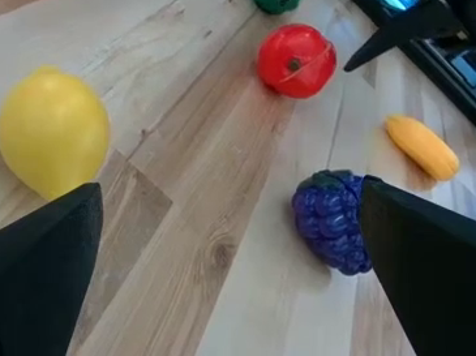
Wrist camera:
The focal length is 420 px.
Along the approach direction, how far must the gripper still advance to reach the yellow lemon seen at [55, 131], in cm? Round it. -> 5
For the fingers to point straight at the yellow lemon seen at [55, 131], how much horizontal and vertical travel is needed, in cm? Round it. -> 6 left, 0 up
